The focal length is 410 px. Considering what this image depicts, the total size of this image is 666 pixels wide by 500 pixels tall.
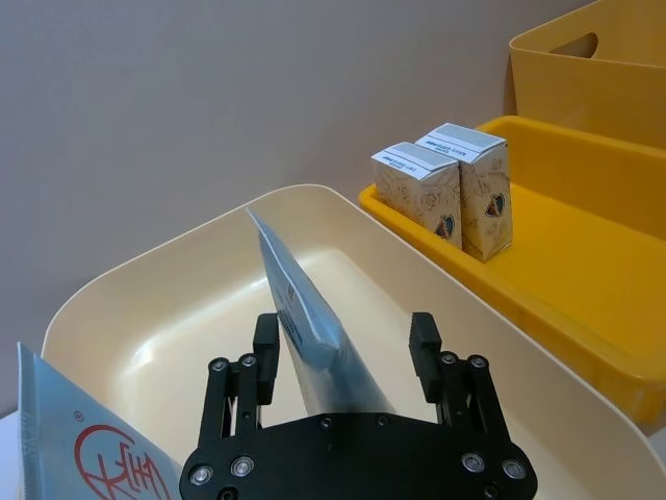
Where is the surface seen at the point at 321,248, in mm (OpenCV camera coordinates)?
(-11, -3, 405)

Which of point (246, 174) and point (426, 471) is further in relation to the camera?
point (246, 174)

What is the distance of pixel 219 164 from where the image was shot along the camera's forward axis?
347mm

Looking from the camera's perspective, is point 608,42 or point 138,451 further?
point 608,42

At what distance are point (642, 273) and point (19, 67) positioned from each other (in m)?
0.450

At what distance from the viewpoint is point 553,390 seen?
0.188 m

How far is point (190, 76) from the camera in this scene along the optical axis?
0.307m

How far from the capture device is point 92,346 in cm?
33.3

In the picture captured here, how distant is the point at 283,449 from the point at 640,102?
1.176 feet

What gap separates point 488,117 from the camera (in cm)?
45.2

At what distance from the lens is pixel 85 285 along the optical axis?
0.335 meters

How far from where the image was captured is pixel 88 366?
1.060 ft

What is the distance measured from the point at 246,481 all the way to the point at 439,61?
1.304ft

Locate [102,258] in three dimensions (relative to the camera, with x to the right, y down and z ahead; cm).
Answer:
(-19.2, 0.6, 34.0)

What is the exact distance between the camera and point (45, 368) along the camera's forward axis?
0.129 metres

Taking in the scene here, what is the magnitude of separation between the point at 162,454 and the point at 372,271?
22.0 centimetres

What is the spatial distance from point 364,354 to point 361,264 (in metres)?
0.085

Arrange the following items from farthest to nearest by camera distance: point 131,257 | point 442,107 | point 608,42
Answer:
point 608,42 → point 442,107 → point 131,257

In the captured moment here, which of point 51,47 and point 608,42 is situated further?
point 608,42

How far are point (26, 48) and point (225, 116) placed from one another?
5.19 inches

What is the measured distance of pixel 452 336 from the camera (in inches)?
10.21

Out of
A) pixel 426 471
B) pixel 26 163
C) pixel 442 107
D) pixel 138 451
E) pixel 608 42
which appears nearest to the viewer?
pixel 426 471

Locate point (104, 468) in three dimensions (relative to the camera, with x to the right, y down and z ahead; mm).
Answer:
(-66, 63, 118)
